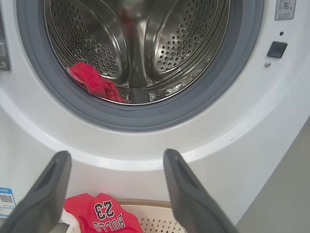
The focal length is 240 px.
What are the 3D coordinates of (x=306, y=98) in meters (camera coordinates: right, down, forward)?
(0.223, -0.025, 0.382)

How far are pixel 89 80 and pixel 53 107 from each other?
83 millimetres

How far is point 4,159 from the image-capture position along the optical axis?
39.0 centimetres

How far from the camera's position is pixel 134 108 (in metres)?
0.413

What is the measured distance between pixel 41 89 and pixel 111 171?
213 mm

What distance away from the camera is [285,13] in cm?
34.1

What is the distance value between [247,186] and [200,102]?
0.648ft

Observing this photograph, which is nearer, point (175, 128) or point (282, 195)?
point (175, 128)

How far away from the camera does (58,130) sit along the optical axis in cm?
40.6

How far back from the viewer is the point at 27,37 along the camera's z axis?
1.027 ft

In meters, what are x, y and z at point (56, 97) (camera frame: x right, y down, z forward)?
(-0.160, -0.032, 0.366)

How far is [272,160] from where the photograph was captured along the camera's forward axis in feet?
1.414

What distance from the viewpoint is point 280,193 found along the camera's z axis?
83.0cm

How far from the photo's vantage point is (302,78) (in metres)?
0.369

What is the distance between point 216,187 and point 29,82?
0.391 meters

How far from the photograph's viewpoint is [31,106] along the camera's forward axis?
0.366 meters

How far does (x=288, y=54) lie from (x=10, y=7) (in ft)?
1.284

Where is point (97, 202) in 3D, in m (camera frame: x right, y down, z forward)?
(-0.112, 0.168, 0.438)

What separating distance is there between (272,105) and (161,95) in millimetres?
176

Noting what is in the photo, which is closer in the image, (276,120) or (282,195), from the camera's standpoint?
(276,120)

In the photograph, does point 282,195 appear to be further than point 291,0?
Yes
